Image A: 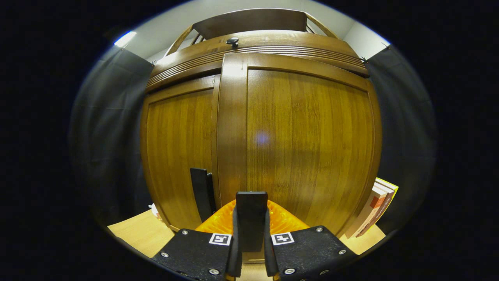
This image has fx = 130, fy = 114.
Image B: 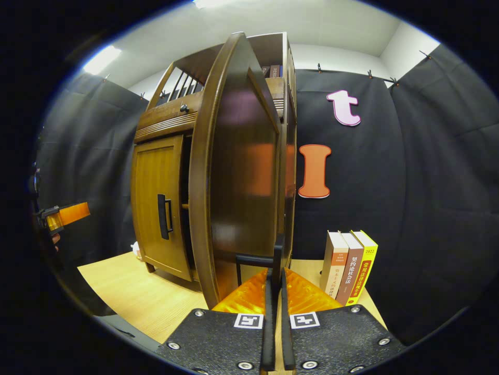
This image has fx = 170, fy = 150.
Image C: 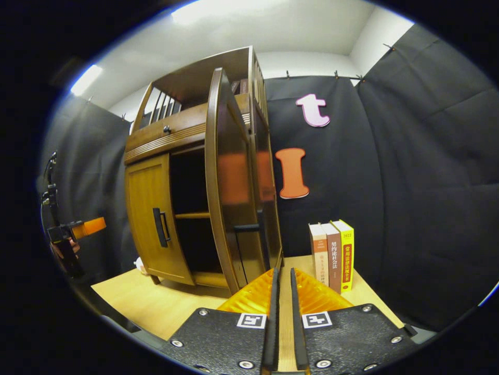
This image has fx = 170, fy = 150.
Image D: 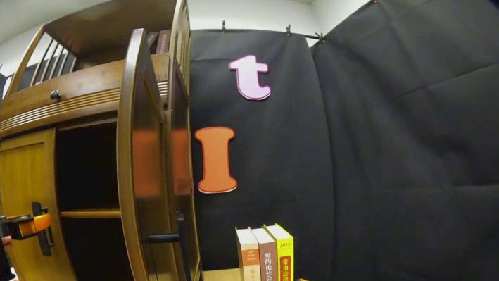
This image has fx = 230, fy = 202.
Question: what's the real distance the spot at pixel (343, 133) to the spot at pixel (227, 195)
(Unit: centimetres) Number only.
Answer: 65.0

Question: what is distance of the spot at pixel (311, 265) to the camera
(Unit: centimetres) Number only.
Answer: 92.7

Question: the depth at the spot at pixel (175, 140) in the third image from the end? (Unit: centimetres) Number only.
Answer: 45.4

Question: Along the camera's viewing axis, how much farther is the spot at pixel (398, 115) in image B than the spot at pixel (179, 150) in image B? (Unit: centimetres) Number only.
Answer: 18.8

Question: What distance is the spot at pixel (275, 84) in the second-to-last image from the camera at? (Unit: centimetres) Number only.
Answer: 99.5

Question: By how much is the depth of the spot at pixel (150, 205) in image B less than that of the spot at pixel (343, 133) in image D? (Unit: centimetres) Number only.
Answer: 52.4

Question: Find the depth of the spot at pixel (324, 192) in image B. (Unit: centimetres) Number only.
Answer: 83.4

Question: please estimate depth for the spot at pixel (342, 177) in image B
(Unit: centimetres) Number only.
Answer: 79.5

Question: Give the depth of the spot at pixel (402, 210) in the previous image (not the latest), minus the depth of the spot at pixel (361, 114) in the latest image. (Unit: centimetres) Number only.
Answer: -31.8

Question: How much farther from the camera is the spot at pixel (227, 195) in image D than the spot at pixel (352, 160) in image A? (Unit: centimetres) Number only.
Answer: 81.8

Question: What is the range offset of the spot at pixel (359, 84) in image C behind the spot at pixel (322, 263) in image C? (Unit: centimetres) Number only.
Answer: 38.4

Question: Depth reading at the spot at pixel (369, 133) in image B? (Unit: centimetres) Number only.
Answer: 72.8

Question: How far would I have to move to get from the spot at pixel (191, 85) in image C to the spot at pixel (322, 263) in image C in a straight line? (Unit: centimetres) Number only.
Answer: 116.4

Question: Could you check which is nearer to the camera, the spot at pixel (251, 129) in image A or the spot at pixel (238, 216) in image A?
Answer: spot at pixel (238, 216) in image A

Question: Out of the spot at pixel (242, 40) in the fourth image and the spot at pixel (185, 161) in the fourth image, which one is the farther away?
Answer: spot at pixel (242, 40) in the fourth image

